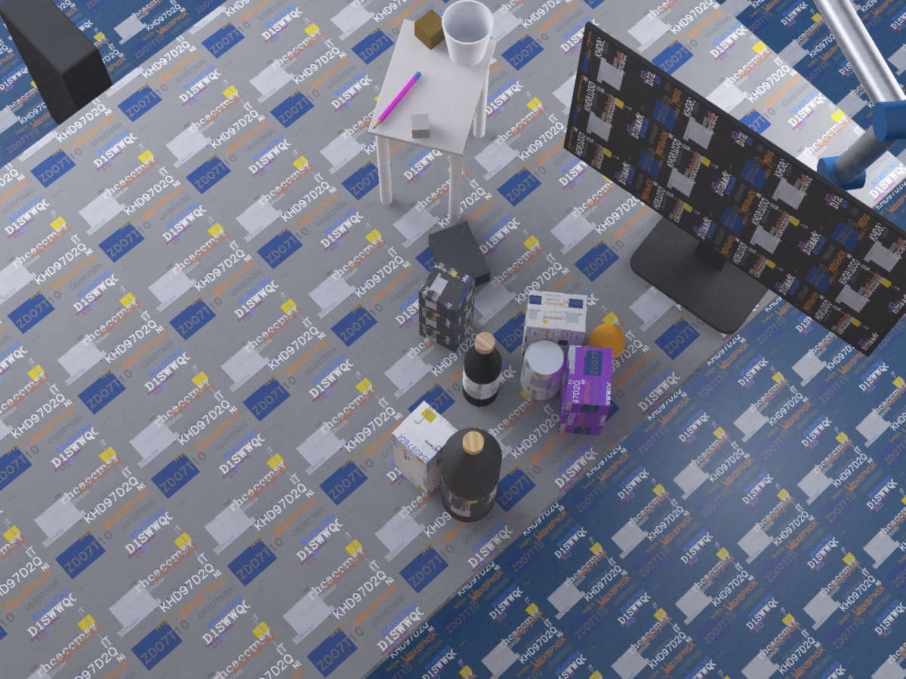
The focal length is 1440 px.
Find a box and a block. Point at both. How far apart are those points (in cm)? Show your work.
Box: at (555, 319), depth ≈ 226.1 cm
Block: at (420, 126), depth ≈ 221.6 cm
Difference across the image ≈ 36.5 cm
Depth difference = 226.1 − 221.6 = 4.5 cm
Distance = √(difference across the image² + depth difference²) = √(36.5² + 4.5²) = 36.8 cm
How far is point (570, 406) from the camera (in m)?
2.230
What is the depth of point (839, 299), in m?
2.245
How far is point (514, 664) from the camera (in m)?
3.133
